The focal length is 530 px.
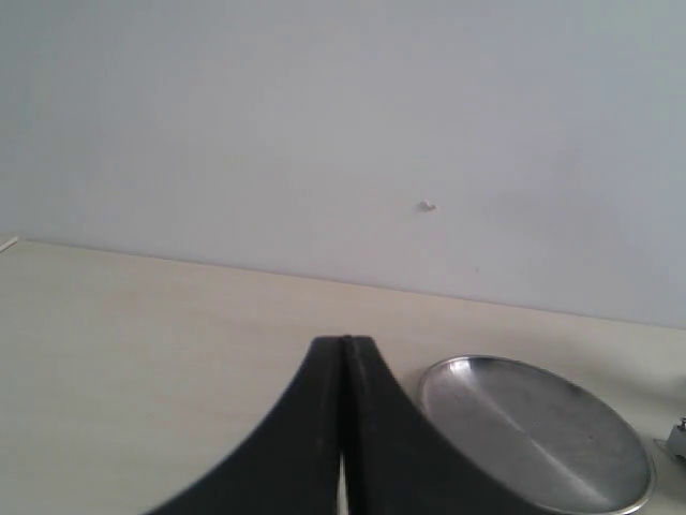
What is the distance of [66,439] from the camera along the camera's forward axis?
38.9 cm

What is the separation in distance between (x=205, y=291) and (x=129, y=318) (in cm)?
9.9

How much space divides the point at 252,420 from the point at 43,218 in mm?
420

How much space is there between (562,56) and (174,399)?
1.761ft

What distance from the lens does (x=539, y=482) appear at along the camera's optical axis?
412mm

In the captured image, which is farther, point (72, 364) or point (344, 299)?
point (344, 299)

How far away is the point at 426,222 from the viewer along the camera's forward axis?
67.5 cm

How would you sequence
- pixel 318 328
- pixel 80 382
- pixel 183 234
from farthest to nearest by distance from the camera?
pixel 183 234
pixel 318 328
pixel 80 382

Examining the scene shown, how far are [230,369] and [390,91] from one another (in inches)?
13.75

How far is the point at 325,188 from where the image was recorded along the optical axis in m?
0.653

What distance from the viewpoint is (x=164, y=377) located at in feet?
1.540

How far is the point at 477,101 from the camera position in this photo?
24.17 inches

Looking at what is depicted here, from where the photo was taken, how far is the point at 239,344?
0.533 m

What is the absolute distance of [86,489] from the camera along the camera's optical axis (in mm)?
352

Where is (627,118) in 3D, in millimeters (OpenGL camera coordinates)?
(338, 136, -629)

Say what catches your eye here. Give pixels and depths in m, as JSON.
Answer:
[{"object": "plate", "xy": [537, 428], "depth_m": 0.475}]

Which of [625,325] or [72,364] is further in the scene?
[625,325]

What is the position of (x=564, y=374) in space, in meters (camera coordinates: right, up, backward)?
(0.240, -0.152, -0.572)
